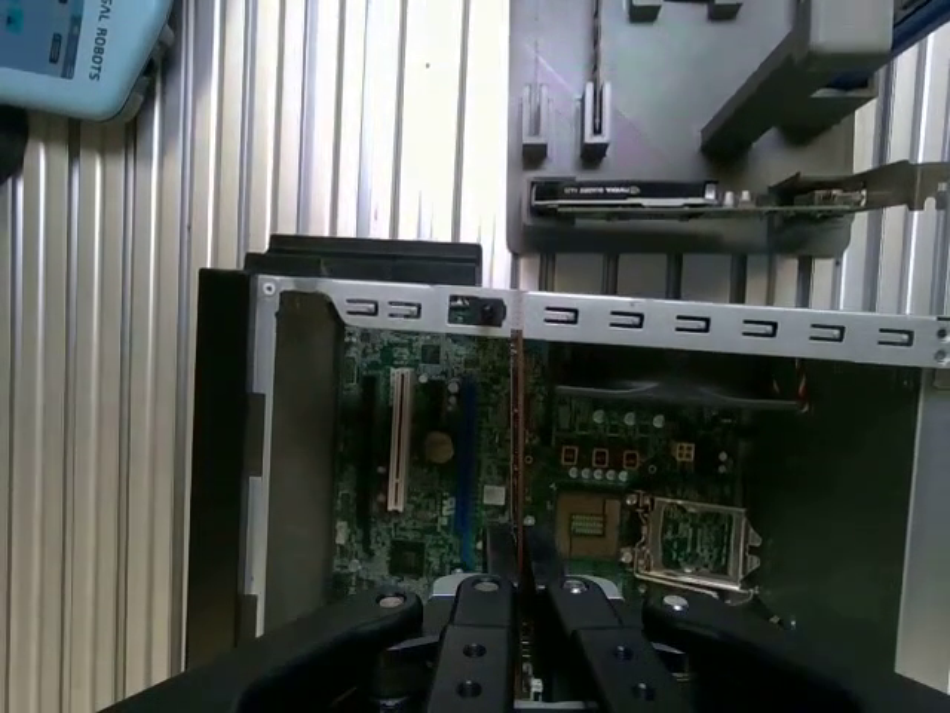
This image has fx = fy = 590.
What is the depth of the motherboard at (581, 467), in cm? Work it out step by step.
Physical size ≈ 24.6 cm
Edges: (337, 462), (739, 471)
Apparent size = √((739 − 337)² + (471 − 462)²) = 402 px
Depth = focal length × physical size ÷ apparent size = 590 × 24.6 ÷ 402 = 36.1 cm
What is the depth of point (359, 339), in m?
0.364
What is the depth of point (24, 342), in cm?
39.9
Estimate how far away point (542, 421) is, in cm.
35.7
